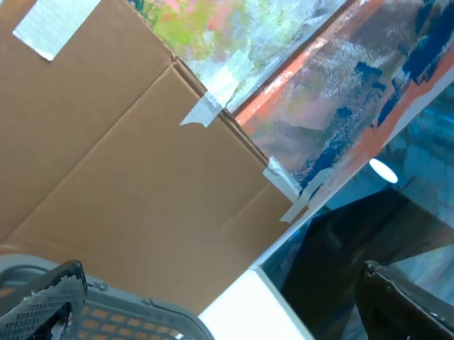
- how much to nudge the hand left or right for the cardboard box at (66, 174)
Use millimeters.
- 237mm left
- Estimate the camera's range to the cardboard box. Use millimeters.
- 477mm
